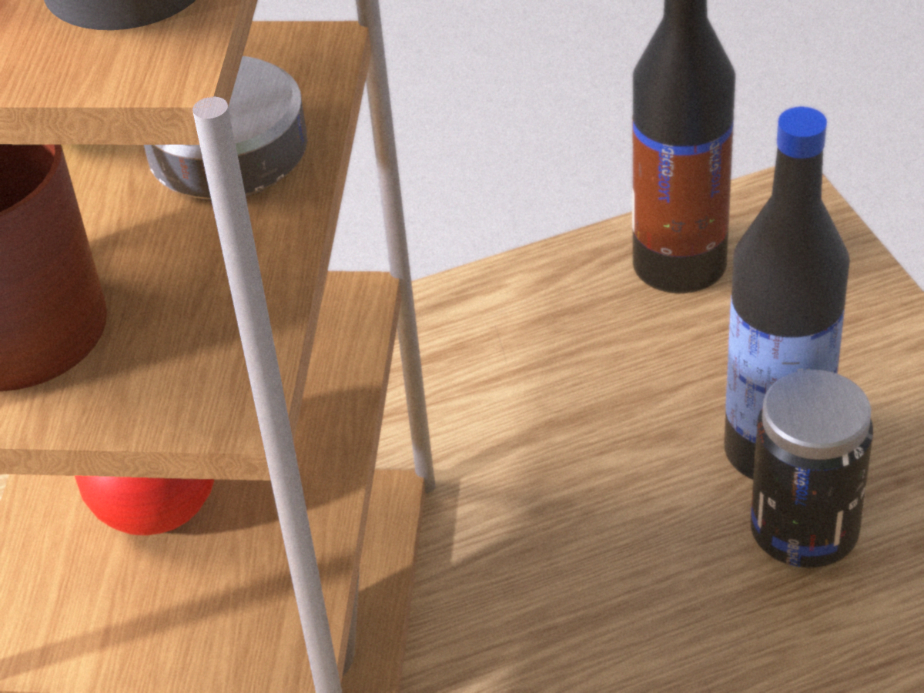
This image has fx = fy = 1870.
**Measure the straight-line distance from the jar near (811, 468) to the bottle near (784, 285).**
The distance is about 0.4 ft.

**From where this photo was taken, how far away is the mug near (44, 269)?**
2.8 ft from the camera.

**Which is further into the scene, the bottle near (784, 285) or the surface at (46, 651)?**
It would be the bottle near (784, 285).

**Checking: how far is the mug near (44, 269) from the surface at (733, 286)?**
Close to 1.8 ft.

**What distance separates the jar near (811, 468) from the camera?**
The camera is 4.0 ft from the jar near (811, 468).

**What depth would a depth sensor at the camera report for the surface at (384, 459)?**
I'd estimate 4.5 ft.

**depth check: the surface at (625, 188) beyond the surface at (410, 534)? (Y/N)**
Y.

